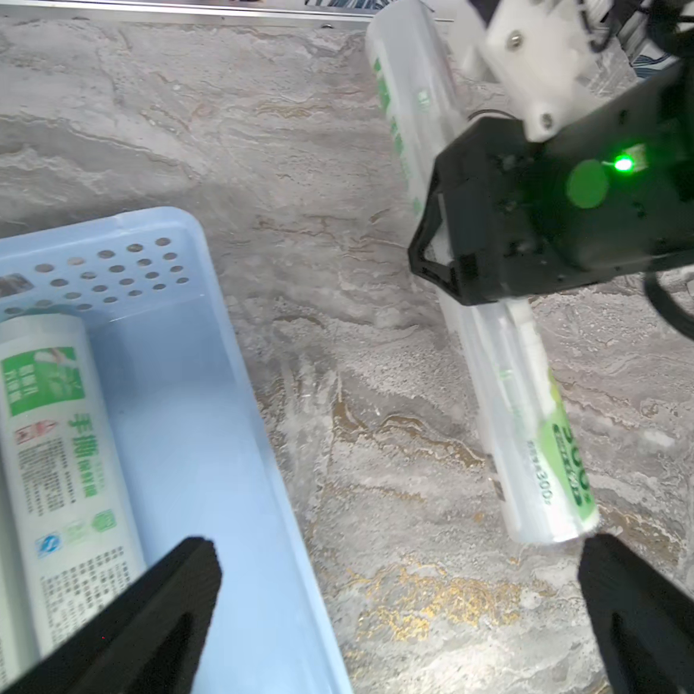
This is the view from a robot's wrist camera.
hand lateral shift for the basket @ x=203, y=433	left by 5 inches
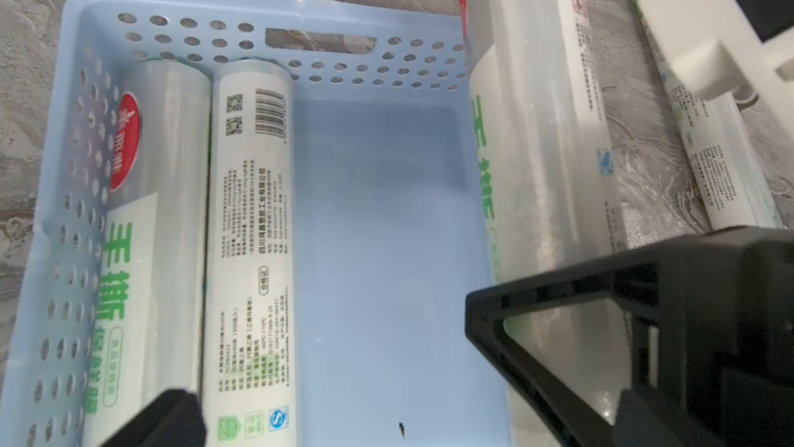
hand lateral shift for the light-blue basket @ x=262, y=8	left by 3 inches
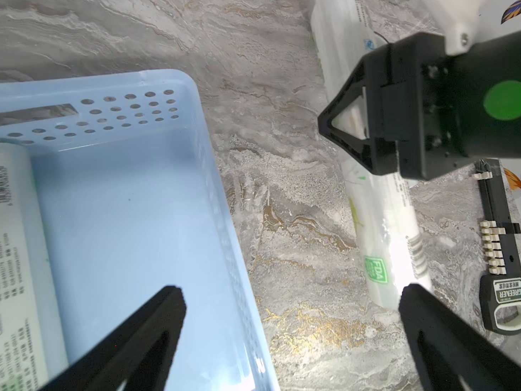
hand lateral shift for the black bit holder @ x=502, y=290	right by 13 inches
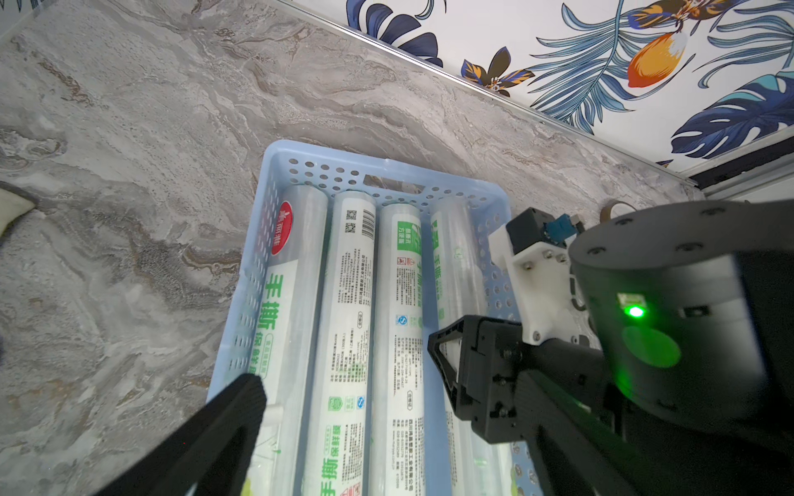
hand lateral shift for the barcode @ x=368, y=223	left by 1 inch
